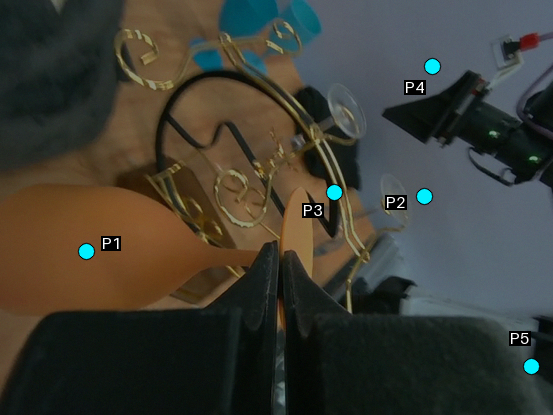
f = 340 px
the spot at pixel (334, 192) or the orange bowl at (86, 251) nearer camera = the orange bowl at (86, 251)
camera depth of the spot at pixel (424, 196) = 85 centimetres
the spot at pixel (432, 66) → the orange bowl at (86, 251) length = 80 centimetres
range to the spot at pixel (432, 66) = 74 centimetres
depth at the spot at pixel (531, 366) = 48 centimetres
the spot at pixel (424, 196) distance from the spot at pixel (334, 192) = 59 centimetres
